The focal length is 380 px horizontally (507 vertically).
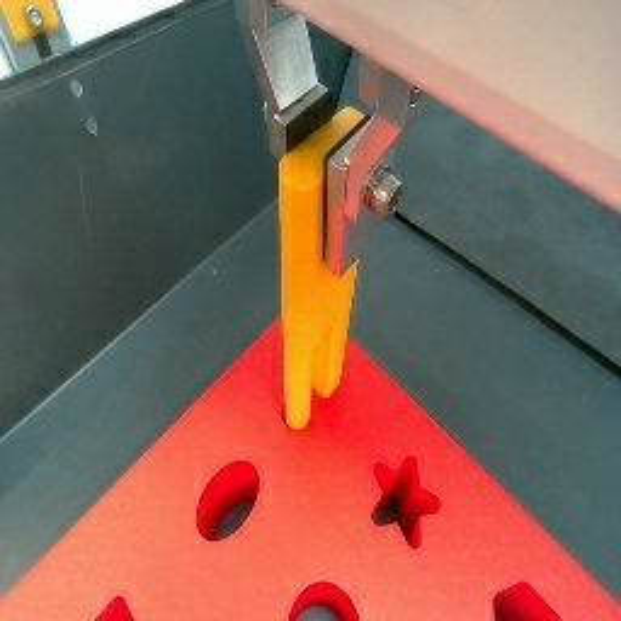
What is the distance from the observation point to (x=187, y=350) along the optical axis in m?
0.30

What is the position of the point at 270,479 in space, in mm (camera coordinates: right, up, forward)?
(-18, -69, 206)

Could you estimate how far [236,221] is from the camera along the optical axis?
0.37 metres

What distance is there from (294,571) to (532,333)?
258mm

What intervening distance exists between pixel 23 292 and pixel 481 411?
0.33 m

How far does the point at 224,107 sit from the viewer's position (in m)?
0.33

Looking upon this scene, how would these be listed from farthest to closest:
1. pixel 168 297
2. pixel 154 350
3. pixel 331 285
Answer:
pixel 168 297, pixel 154 350, pixel 331 285

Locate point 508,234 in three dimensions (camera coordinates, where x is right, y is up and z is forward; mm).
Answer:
(183, 51, 336)

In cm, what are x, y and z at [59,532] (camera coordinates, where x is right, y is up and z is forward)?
(-15.4, -10.5, 23.6)

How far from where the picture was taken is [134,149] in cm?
28.2

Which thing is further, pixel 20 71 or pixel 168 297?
pixel 168 297

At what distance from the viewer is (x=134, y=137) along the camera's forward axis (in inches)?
11.02

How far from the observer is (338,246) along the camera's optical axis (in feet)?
0.45

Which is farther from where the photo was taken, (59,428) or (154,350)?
(154,350)

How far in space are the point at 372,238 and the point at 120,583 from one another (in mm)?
293

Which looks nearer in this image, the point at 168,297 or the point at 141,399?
the point at 141,399

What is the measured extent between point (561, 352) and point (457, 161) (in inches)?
6.14

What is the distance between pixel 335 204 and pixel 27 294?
0.23 metres

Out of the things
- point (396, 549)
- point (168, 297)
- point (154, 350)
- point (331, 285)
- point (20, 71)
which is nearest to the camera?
point (331, 285)

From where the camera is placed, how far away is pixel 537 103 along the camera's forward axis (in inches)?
2.49

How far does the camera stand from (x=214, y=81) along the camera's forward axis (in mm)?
312

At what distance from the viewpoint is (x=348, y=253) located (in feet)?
0.46

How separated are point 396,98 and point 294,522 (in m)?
0.16
